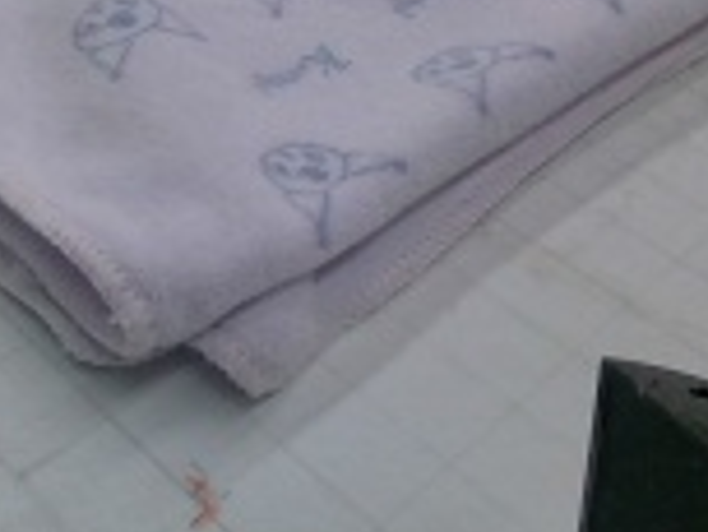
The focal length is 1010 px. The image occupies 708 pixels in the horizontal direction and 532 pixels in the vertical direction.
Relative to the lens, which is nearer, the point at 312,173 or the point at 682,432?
the point at 682,432

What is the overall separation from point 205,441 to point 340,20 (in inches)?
4.73

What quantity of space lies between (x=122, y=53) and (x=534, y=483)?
4.99 inches

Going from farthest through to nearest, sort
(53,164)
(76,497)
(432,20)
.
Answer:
(432,20), (53,164), (76,497)

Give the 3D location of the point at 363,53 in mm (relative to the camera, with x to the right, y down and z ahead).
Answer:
(1, -49, 242)

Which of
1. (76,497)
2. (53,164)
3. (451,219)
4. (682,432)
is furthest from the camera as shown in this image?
(451,219)

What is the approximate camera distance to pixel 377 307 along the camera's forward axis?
20.8cm

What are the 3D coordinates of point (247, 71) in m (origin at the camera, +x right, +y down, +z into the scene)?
(-0.024, -0.043, 0.227)

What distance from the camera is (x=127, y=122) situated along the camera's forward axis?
208mm

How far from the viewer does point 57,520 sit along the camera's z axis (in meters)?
0.160

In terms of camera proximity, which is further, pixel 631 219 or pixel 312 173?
pixel 631 219

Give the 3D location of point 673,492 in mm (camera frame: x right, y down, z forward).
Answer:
(28, 20, 93)

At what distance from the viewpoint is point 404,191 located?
0.704 feet

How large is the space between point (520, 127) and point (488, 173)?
13 millimetres

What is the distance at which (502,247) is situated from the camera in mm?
227

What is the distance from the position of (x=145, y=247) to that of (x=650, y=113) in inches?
5.91

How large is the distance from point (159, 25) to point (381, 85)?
53mm

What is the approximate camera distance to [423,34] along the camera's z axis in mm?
253

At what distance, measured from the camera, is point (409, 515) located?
17.4cm

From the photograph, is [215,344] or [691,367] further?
[691,367]

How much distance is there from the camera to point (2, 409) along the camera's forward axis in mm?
173

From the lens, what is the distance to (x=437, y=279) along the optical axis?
0.217m
